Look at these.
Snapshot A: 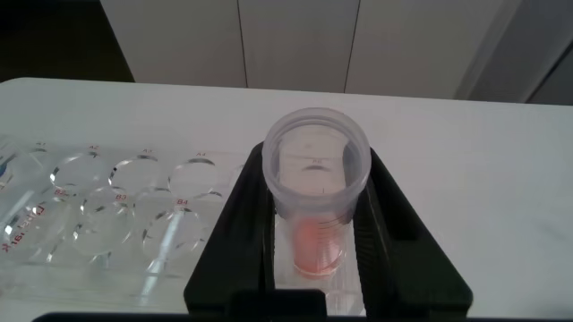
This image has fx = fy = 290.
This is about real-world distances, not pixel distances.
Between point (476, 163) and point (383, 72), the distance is 79.4 centimeters.
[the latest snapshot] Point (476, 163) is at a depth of 25.6 centimeters.
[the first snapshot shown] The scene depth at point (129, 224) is 21.9 centimeters.
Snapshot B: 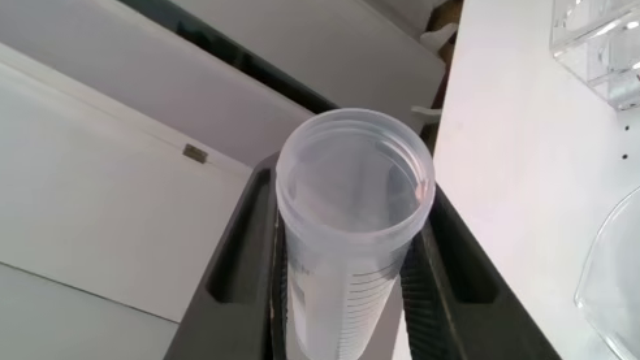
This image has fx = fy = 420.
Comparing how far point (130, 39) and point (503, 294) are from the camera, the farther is point (130, 39).
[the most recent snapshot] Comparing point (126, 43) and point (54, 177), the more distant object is point (126, 43).
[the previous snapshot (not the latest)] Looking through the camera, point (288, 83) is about 115.2 centimeters away.
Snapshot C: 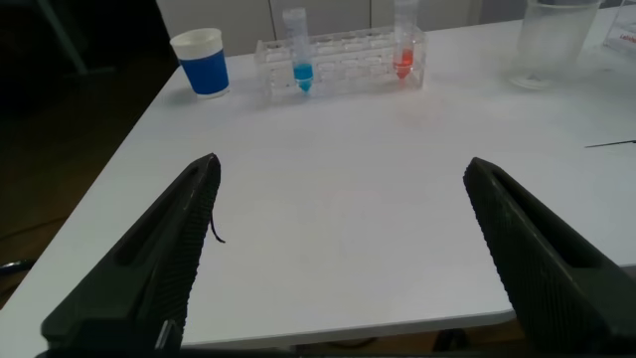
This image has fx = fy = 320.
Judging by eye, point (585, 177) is 30.5 centimeters from the camera.
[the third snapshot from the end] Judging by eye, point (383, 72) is 97.2 centimeters from the camera.
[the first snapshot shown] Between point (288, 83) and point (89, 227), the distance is 101.5 centimeters.
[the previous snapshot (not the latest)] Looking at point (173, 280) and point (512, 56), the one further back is point (173, 280).
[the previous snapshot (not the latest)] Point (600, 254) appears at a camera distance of 15.4 centimeters.
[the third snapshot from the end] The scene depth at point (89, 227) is 21.8 centimeters.
